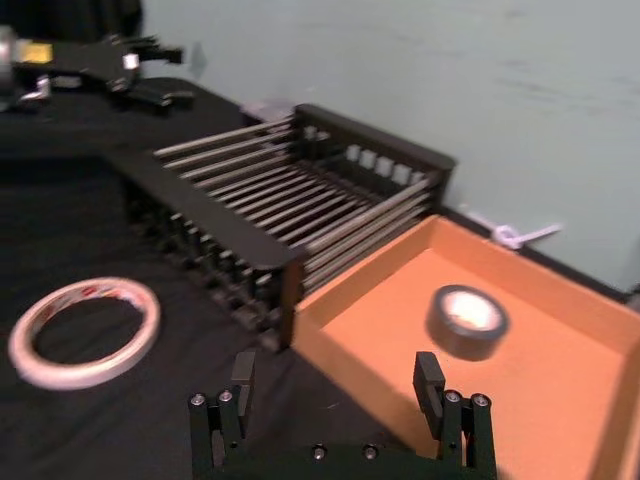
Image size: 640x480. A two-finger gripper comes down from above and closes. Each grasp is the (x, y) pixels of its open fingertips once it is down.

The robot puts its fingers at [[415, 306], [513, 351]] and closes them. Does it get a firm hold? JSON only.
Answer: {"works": true}

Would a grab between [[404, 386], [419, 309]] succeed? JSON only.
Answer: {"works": false, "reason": "finger_hits_object"}

